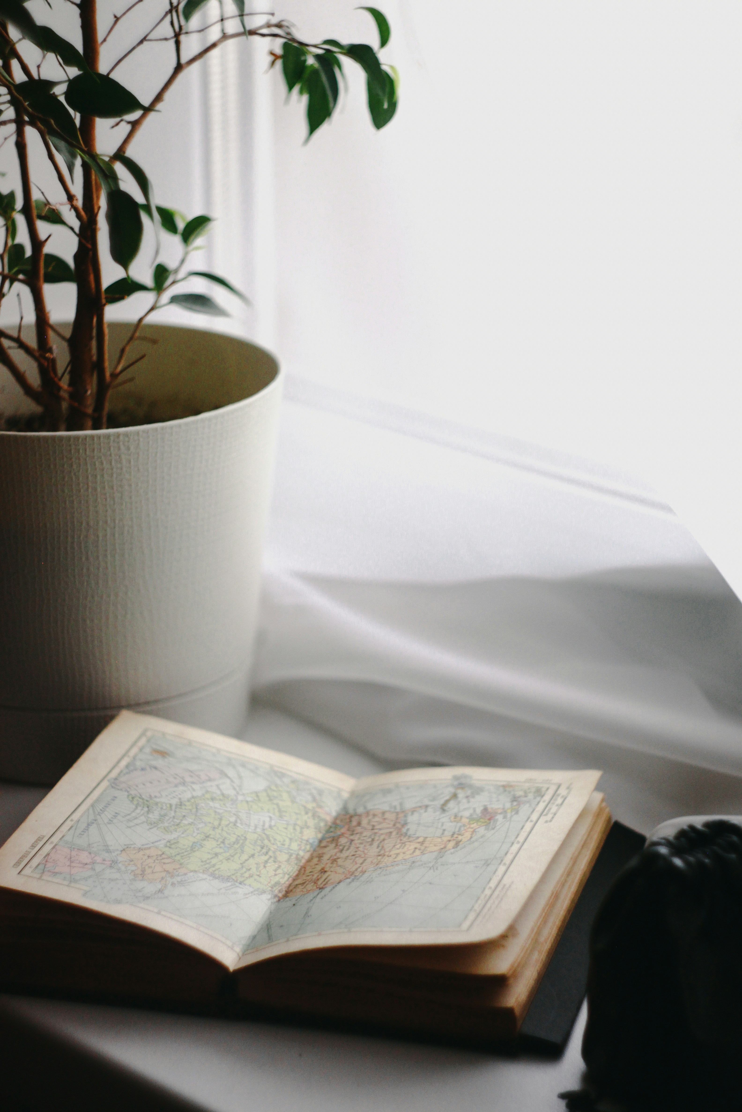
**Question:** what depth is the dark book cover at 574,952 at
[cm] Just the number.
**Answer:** 71.6

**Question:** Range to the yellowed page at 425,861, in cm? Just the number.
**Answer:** 71.8

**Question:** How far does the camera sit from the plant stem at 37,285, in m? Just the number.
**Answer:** 0.781

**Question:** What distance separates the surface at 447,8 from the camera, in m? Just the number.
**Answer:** 0.841

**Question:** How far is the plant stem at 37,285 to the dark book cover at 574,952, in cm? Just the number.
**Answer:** 43.6

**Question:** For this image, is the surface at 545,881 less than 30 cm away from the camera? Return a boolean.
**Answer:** false

